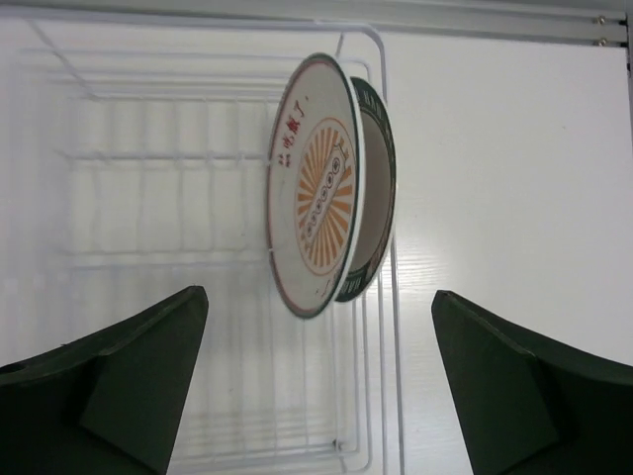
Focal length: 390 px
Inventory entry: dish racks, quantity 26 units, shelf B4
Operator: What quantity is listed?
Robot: The listed quantity is 26 units.
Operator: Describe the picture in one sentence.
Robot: Two round plates stand upright in a white wire rack on a white surface, with two dark gripper fingers in the foreground.
Operator: What's the straight distance from the spot at (x=325, y=49) over to the dark-green-rimmed plate located at (x=382, y=168) in inches?
Robot: 10.2 inches
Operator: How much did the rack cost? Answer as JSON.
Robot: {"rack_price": null, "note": "can't tell from the photo"}
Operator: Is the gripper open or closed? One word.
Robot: Open
Operator: How much deeper does the spot at (x=258, y=249) sit in the image than the spot at (x=159, y=386) in inches?
Robot: 11.9 inches
Operator: Which lies at the greater depth: the spot at (x=413, y=45) or the dark-green-rimmed plate located at (x=382, y=168)?
Robot: the spot at (x=413, y=45)
